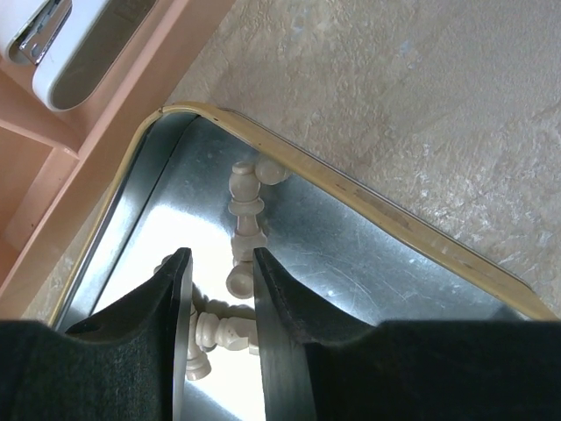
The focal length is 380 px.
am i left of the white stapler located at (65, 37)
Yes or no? No
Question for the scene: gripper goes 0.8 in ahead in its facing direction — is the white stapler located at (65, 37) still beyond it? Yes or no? Yes
